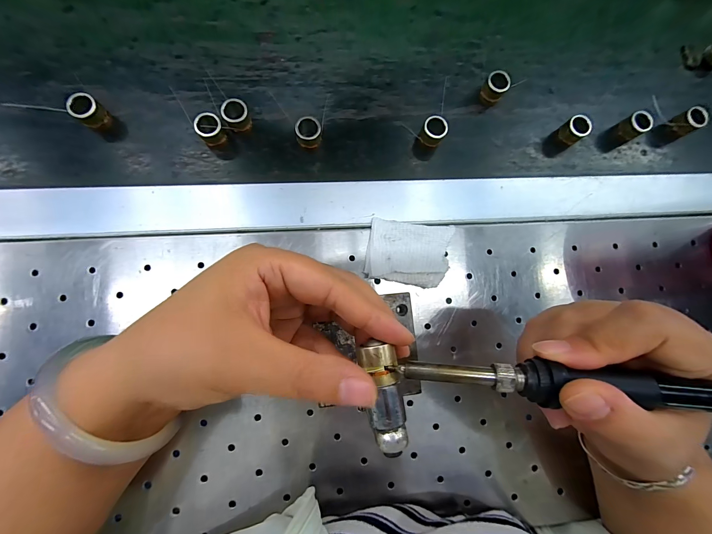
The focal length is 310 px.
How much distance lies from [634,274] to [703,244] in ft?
0.26

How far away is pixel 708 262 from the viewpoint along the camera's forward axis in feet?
0.93

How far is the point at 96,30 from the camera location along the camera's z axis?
270 mm

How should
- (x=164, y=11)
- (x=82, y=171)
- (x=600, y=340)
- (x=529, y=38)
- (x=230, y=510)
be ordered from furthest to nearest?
(x=529, y=38) > (x=164, y=11) > (x=82, y=171) > (x=230, y=510) > (x=600, y=340)

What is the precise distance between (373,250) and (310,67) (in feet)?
0.58

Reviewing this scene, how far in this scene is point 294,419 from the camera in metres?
0.24

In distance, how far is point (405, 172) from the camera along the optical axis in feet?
0.91

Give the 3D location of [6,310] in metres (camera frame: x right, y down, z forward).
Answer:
(-0.264, 0.033, 0.230)

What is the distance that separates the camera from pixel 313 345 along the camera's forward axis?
0.584 feet

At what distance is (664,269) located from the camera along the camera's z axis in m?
0.28

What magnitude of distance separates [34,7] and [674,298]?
2.029 feet

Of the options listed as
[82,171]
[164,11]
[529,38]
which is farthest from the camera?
[529,38]

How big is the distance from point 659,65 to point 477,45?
0.21 meters

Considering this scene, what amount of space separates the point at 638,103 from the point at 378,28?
0.870ft

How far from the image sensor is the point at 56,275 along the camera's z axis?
0.768ft

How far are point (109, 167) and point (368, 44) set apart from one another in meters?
0.25

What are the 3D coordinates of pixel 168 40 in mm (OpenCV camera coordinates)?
(-168, -202, 273)

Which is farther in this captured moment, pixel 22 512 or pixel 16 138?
pixel 16 138

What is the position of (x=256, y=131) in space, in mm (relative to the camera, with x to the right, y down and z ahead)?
(-87, -118, 266)

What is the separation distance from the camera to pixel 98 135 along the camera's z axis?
0.830 feet

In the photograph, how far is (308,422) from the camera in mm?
238

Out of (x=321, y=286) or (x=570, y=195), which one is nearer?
(x=321, y=286)

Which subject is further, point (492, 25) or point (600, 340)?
point (492, 25)
